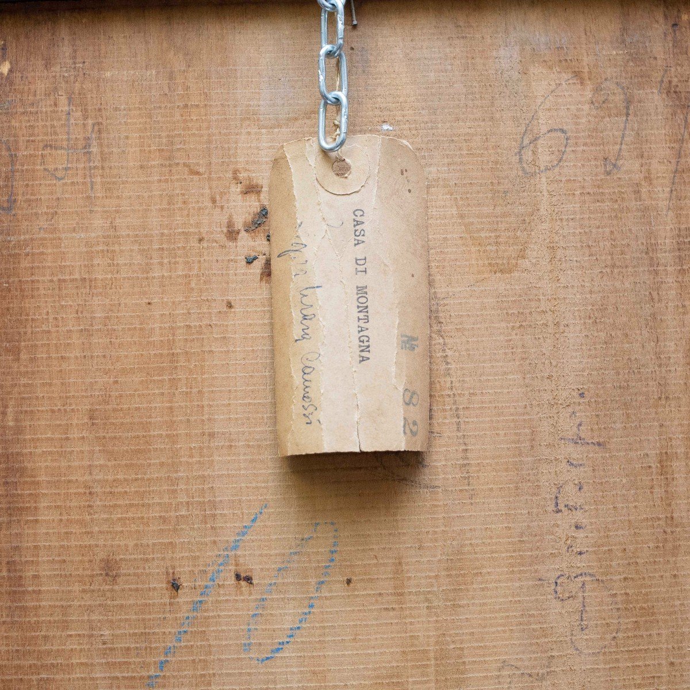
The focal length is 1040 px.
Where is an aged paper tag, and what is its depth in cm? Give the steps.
Position in the image: (349, 298)
Edges: (349, 138), (352, 449)
Size in the image = √((352 - 349)² + (449 - 138)²) = 311 px
Physical size ≈ 11.9 cm
Depth = focal length · physical size / size in the image = 1040 · 11.9 / 311 = 39.8 cm
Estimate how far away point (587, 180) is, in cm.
42.5
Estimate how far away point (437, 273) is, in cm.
41.9
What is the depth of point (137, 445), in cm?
41.4
